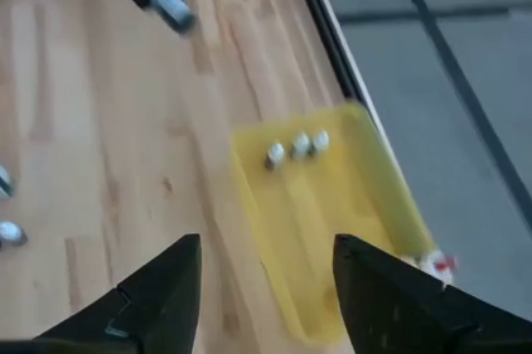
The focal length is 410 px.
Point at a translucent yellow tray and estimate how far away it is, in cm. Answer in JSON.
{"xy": [333, 194], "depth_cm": 54.2}
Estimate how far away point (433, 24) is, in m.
1.979
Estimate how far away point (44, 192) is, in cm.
48.5
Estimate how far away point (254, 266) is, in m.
0.488
